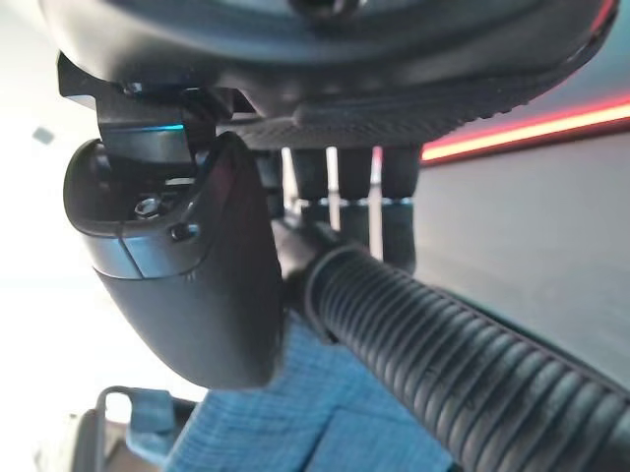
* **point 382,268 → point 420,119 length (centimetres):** 3.7
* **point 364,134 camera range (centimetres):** 8.0
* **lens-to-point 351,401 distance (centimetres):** 12.8
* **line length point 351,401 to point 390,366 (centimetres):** 8.0
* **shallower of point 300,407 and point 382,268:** point 382,268
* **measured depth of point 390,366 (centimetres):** 6.1
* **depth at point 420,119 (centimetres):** 6.8
